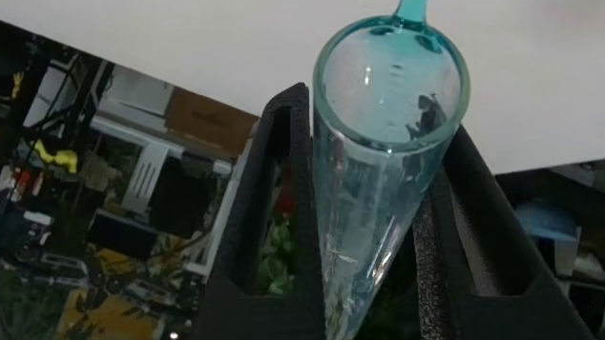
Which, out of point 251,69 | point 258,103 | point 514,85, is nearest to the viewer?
point 514,85

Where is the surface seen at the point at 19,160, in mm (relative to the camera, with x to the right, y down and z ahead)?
(-909, -32, 1981)

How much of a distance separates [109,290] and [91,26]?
2719 millimetres

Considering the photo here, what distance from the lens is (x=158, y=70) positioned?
445 mm

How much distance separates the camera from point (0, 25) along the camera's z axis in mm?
1632

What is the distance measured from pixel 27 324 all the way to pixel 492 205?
3525 mm

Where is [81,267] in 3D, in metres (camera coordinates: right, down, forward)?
(-0.989, 0.433, 2.796)

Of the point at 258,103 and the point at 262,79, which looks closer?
the point at 262,79

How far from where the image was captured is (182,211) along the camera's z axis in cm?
303.0

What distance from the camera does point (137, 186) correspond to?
116.37 inches

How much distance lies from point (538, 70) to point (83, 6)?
257mm

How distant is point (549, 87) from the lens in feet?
0.847

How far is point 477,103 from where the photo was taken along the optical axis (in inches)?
11.97

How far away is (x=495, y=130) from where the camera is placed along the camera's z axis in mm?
332

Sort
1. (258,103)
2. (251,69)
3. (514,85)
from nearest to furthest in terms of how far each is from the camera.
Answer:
(514,85), (251,69), (258,103)

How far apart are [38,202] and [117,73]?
2.120ft

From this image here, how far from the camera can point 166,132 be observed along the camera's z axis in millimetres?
2739

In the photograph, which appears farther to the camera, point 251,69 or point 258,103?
point 258,103

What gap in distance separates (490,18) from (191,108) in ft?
7.714

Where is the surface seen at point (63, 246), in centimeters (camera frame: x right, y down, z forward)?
(-104.1, 33.0, 271.2)

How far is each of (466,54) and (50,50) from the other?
49.93 inches

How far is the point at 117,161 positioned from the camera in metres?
2.936
